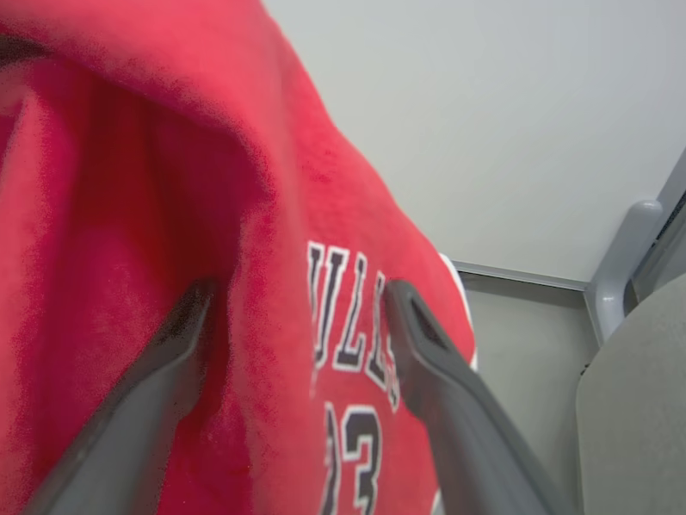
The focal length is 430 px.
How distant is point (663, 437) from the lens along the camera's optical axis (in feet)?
1.058

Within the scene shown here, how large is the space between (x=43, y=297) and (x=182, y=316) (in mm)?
26

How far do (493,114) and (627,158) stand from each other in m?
0.182

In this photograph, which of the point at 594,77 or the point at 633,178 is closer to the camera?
the point at 594,77

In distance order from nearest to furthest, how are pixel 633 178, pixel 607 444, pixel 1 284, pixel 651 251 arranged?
pixel 1 284 < pixel 607 444 < pixel 633 178 < pixel 651 251

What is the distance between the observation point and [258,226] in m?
0.075

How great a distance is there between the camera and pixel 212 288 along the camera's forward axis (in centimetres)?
9.5

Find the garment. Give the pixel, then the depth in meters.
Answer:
(102, 220), 0.083 meters

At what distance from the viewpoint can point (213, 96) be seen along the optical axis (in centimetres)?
6.7

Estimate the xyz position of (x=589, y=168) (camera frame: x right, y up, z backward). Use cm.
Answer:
(32.9, 12.0, -59.3)

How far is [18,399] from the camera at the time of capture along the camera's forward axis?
66 mm

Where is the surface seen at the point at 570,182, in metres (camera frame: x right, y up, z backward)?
(0.313, 0.104, -0.611)

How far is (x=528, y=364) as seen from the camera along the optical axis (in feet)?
2.244

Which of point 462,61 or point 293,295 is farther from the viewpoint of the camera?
point 462,61

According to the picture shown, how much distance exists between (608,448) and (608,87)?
15.96 inches

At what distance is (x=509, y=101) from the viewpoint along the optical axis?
1.832 feet

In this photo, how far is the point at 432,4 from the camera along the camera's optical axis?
0.507 meters
